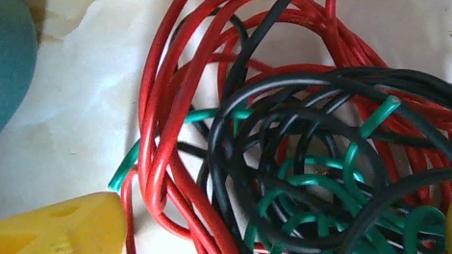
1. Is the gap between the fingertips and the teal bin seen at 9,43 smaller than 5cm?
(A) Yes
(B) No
(B)
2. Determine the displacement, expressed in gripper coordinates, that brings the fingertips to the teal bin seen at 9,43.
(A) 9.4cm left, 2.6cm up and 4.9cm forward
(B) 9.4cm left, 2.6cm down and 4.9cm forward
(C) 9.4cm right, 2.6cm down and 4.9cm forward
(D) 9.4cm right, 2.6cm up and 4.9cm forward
(A)
